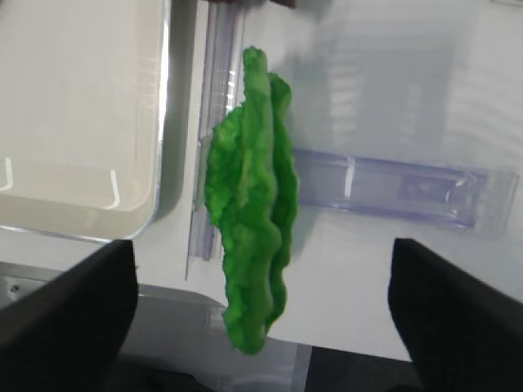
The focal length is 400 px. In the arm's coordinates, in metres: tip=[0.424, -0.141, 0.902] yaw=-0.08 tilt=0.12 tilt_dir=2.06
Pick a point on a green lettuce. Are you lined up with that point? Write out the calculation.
Green lettuce: at (248, 236)
Going straight down, the gripper lands at: (262, 265)
Offset right in the image ≈ -0.005 m
Offset up in the image ≈ 0.009 m
Image right, in the arm's axes = (cos(yaw), sin(yaw)) = (cos(-0.08), sin(-0.08)) = (0.997, -0.080)
Image up, in the arm's axes = (-sin(yaw), cos(yaw)) = (0.080, 0.997)
Move = offset right × image right + offset up × image up = -0.005 × (0.997, -0.080) + 0.009 × (0.080, 0.997) = (-0.004, 0.009) m
Goal = tip + move = (0.424, -0.141) + (-0.004, 0.009) = (0.420, -0.132) m
Distance to move = √((-0.004)² + 0.009²) = 0.010 m
Lined up (within 0.02 m)? 0.010 < 0.02, so yes
